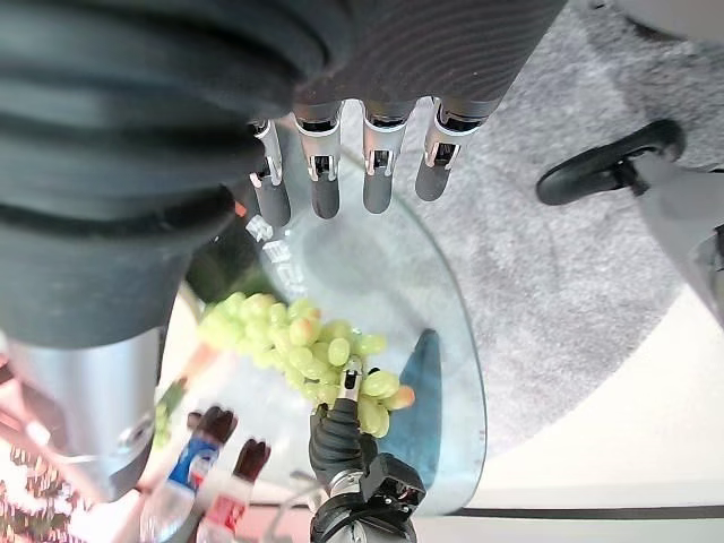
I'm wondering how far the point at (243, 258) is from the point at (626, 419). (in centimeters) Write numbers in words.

One hundred five centimetres

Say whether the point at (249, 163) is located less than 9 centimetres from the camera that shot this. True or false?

True

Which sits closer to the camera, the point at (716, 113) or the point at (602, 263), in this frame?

The point at (716, 113)

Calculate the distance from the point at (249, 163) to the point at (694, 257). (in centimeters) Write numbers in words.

Forty-two centimetres

